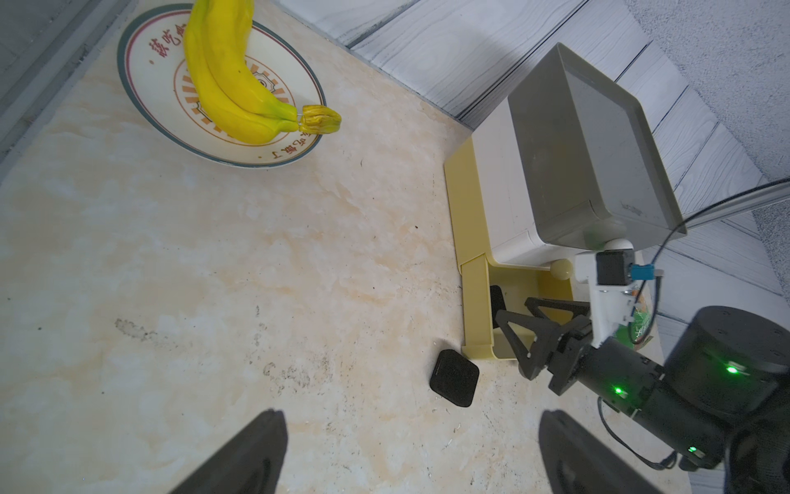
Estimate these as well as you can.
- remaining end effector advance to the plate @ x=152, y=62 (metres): 0.28
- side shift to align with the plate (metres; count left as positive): 0.26
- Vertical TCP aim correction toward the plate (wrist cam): up
